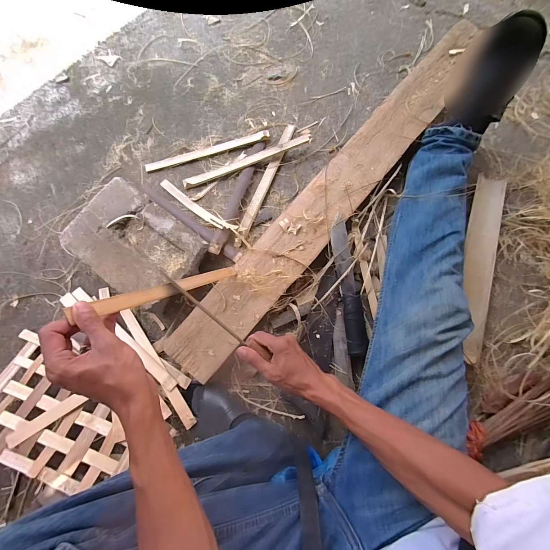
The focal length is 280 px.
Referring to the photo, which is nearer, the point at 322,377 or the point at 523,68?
the point at 322,377

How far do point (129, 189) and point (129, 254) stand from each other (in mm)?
149

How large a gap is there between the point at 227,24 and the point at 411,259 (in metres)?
0.869

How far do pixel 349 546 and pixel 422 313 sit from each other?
338 mm

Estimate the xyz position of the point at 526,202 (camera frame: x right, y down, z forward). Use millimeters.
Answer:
(596, -172, 654)

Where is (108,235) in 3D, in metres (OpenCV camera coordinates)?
(-0.366, -0.087, 0.608)

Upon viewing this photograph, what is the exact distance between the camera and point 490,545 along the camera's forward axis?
0.243 metres

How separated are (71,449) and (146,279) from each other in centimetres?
37.0

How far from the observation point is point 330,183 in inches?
25.71

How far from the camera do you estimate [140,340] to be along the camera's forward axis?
2.106 ft

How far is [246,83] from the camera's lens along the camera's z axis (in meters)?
0.779

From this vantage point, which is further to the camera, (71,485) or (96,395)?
(71,485)

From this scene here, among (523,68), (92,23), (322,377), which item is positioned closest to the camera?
(322,377)

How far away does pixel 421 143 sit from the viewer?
664 mm

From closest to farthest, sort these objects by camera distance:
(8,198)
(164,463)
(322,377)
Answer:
(164,463)
(322,377)
(8,198)

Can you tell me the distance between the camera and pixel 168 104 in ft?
2.563

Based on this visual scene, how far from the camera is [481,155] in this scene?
27.83 inches

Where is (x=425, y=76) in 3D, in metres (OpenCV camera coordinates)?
(0.373, -0.491, 0.684)

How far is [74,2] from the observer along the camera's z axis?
0.863 metres

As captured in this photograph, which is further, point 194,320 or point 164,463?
point 194,320

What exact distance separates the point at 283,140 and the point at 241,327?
0.505 meters

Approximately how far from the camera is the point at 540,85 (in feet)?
2.312

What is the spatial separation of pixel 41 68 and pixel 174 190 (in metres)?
0.589
